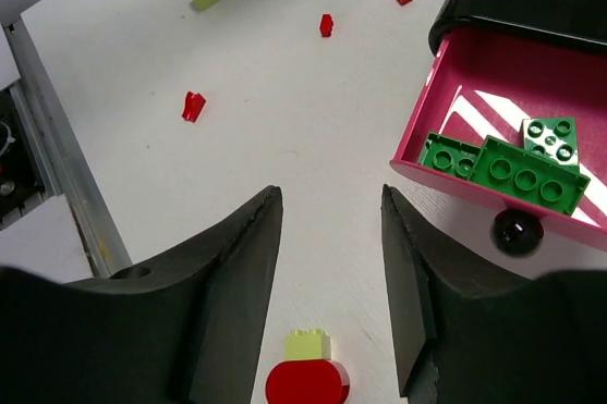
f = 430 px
In this frame, does nudging the red lego located at (194, 101) right put more distance between it and the gripper? (Y/N)
N

quick depth q: does the red lego located at (194, 101) need to go farther from the cam or closer to the cam to get to the green brick located at (507, 169)?
Closer

To keep away from the green brick located at (507, 169), should the gripper head left or head right?
Left

To place the green brick located at (507, 169) at the red lego located at (194, 101), would a person move it down or up in the picture?
Up

